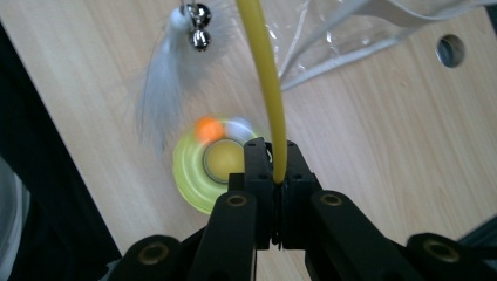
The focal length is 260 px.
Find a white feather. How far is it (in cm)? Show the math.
Pixel: (178, 67)
Edge pixels: (152, 56), (203, 80)
Apparent span = sqrt((203 - 152)^2 + (80 - 56)^2) = 56 px
True span ≈ 6.4 cm
Distance = focal length * true span / apparent span = 260 * 6.4 / 56 = 29.7 cm
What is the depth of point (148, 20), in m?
0.292
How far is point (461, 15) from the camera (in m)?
0.376
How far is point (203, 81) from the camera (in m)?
0.302
